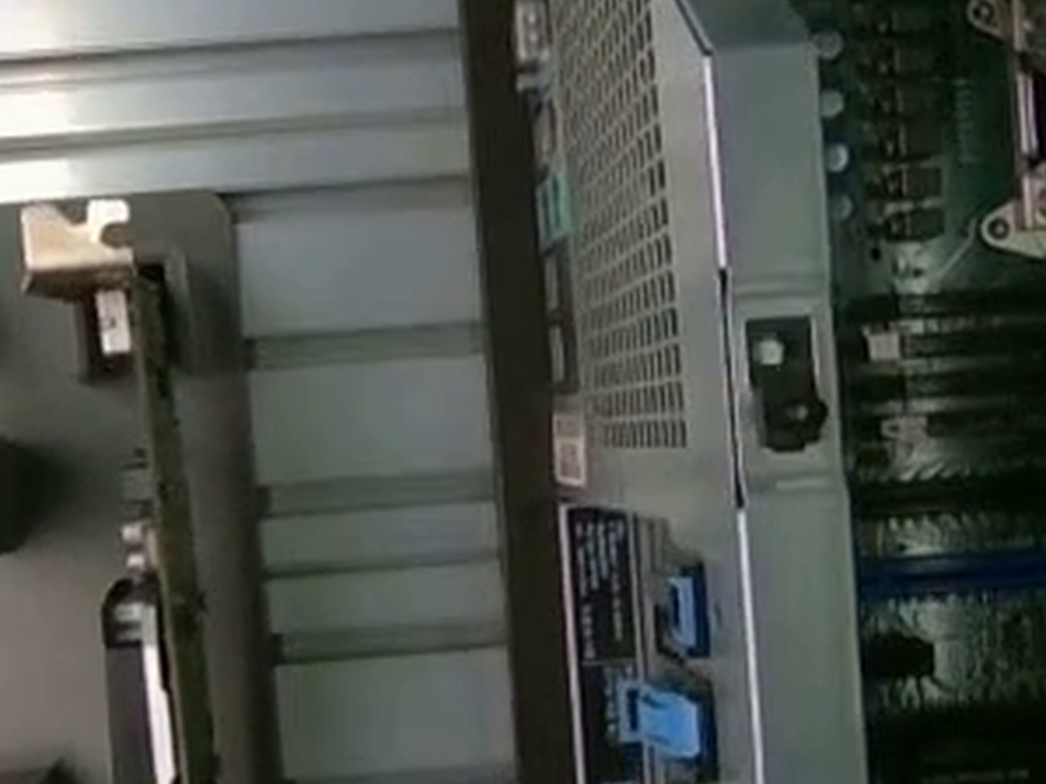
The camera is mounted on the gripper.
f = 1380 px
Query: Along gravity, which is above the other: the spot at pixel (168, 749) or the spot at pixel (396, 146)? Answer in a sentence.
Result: The spot at pixel (168, 749) is higher.
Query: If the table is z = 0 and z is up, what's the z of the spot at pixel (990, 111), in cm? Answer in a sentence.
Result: Its height is 1.9 centimeters.
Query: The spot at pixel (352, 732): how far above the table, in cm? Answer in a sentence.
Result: Its height is 0.0 centimeters.
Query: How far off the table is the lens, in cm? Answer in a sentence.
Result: It's 37.0 centimeters up.
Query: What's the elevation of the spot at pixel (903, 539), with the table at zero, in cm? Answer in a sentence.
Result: It's 1.7 centimeters up.
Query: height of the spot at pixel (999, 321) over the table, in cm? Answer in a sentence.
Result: It's 1.7 centimeters up.
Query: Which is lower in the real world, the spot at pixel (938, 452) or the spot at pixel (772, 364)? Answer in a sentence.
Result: The spot at pixel (938, 452) is lower.
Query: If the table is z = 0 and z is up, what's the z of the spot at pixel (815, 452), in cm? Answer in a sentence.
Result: Its height is 16.7 centimeters.
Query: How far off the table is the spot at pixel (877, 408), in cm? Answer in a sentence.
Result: Its height is 1.8 centimeters.
